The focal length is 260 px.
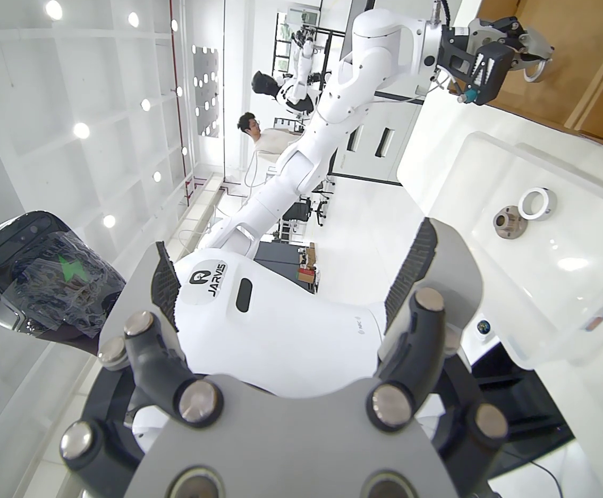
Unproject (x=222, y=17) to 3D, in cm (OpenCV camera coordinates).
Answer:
(-168.5, -486.7, 484.5)

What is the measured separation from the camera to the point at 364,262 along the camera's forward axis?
3.33 m

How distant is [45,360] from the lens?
3.33m

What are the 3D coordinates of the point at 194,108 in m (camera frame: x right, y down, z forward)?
(-2.579, -3.308, 5.722)

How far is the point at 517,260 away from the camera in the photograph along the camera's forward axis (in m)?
0.40

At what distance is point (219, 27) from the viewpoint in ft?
16.27

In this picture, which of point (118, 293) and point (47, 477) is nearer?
point (118, 293)

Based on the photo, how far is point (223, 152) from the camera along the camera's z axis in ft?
21.04

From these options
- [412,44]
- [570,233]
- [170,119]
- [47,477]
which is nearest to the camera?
[570,233]

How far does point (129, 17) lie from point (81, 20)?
1046mm

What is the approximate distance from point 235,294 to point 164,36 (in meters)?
6.40

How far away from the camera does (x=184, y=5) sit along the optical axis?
178.99 inches

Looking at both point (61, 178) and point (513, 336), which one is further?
point (61, 178)

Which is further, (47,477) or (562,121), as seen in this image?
(47,477)

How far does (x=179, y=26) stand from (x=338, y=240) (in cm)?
540.3

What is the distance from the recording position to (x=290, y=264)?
4837 mm

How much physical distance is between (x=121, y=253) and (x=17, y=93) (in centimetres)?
275.2

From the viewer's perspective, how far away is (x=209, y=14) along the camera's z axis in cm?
482.1

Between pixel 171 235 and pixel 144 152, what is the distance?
196.9 cm

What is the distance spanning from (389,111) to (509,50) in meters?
0.76

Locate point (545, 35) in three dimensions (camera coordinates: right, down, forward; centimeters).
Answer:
(39.7, -34.3, 35.1)

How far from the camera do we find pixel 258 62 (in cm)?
536.3

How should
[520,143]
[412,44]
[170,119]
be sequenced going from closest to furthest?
[412,44]
[520,143]
[170,119]
